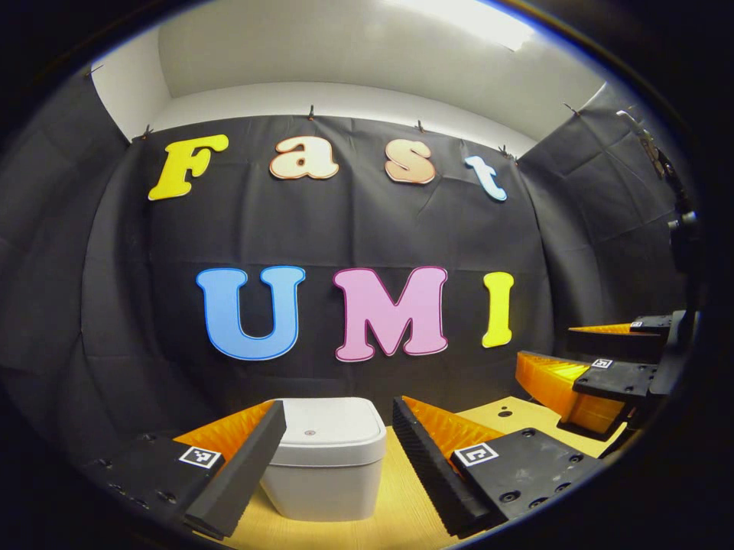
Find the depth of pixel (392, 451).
~21.7 inches

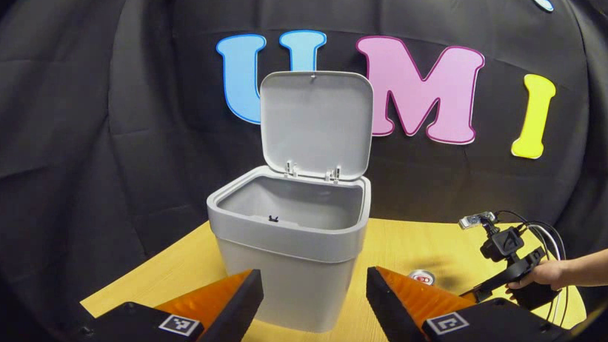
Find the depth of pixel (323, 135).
~15.7 inches

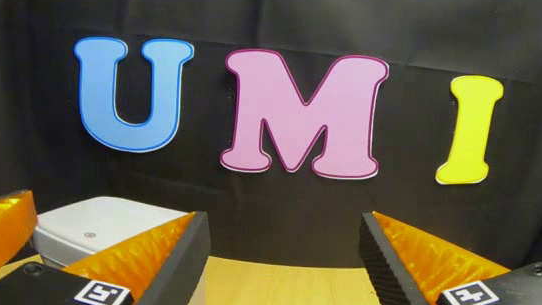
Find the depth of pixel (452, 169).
~27.7 inches

